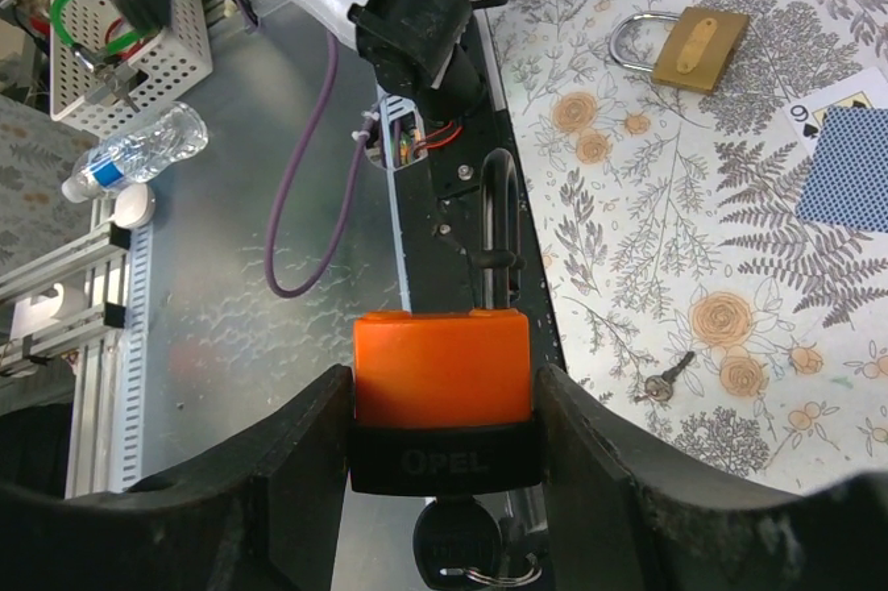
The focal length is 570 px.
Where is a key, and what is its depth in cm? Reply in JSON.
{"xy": [451, 544], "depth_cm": 13.8}
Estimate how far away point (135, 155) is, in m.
0.690
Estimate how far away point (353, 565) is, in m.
0.465
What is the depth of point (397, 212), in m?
0.541
